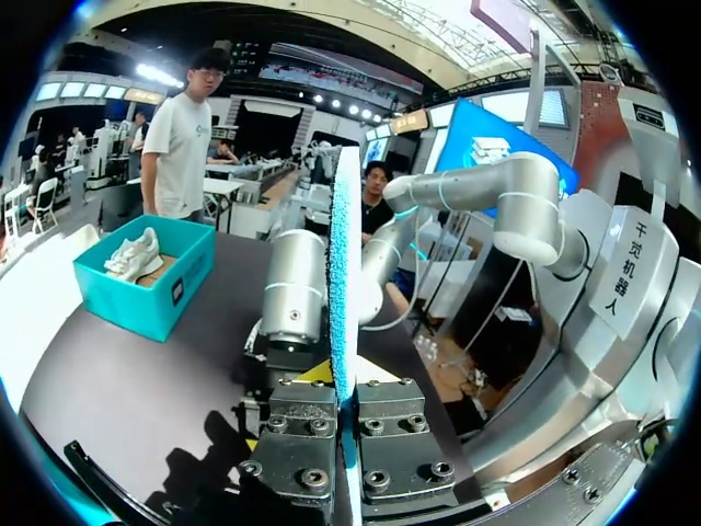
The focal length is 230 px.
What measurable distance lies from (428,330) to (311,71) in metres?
6.083

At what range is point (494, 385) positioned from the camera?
153.6cm

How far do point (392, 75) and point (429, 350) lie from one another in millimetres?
5609

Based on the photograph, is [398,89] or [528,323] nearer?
[528,323]

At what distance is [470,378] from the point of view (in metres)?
1.602

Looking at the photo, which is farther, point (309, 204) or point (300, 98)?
point (300, 98)

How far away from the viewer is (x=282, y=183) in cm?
395.6

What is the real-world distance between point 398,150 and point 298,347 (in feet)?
19.824

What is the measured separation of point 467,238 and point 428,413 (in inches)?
120.64

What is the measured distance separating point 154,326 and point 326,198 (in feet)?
6.066

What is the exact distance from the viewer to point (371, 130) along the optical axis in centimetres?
550.4

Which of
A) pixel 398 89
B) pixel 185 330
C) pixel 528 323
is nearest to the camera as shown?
pixel 185 330

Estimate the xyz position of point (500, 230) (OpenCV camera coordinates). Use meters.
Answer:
(0.253, -0.063, 0.324)

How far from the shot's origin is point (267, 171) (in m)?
3.912

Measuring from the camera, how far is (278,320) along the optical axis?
1.051ft

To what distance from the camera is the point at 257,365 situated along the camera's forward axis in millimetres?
428

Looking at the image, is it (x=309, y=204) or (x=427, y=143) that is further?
(x=427, y=143)

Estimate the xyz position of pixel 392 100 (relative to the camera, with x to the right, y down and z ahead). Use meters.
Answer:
(1.115, -4.234, 4.639)

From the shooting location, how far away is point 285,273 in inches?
13.94

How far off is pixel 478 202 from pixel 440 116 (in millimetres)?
5032

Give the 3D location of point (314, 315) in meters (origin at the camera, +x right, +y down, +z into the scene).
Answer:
(-0.051, 0.071, 0.349)

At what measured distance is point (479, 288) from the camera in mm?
1749

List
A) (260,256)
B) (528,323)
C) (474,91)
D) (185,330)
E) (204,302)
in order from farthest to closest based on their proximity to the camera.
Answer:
1. (474,91)
2. (528,323)
3. (260,256)
4. (204,302)
5. (185,330)
